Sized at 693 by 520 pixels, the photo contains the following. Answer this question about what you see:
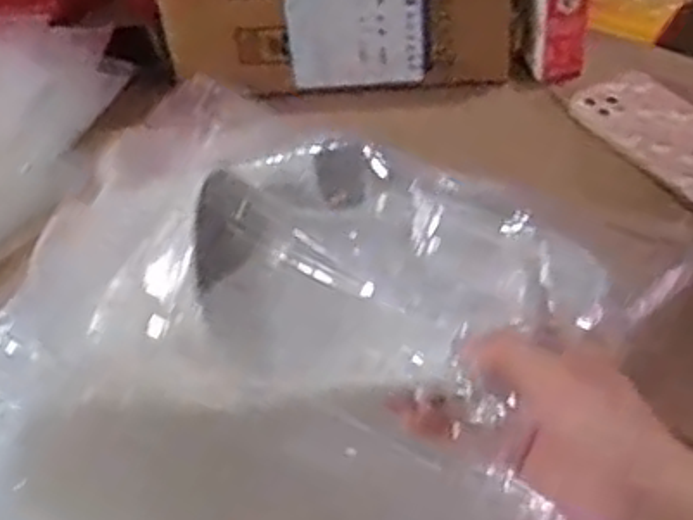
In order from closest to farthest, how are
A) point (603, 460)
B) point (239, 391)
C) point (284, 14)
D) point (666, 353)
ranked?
point (603, 460)
point (239, 391)
point (666, 353)
point (284, 14)

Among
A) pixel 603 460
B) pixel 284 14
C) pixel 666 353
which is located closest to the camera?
pixel 603 460

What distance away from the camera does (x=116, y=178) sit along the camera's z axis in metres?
0.549

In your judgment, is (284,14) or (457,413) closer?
(457,413)

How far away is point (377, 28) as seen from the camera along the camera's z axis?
82.6 centimetres

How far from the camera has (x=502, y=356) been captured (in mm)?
469

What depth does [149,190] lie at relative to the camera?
20.62 inches

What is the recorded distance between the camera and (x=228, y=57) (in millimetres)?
847

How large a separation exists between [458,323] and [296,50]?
1.334 ft

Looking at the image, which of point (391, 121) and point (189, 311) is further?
point (391, 121)

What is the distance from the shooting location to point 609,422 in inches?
17.95

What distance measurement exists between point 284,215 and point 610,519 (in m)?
0.201

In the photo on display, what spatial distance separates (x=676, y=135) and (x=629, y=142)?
0.036 meters

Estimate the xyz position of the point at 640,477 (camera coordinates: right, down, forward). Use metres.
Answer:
(0.125, 0.093, 0.452)

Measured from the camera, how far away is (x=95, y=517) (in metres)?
0.576

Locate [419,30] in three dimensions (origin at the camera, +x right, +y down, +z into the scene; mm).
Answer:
(57, -181, 833)

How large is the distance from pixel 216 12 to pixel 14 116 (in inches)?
6.87

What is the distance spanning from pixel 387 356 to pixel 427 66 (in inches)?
16.53

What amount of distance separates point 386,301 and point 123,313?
0.124 m

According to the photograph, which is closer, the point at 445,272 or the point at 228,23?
the point at 445,272

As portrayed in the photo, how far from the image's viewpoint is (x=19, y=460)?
0.604 metres

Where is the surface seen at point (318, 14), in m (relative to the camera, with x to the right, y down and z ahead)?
(-0.021, -0.188, 0.811)

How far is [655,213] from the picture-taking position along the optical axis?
776mm
